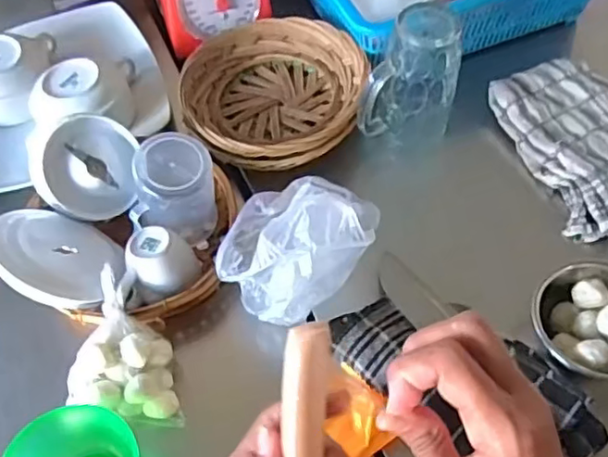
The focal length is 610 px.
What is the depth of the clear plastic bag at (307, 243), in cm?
53.9
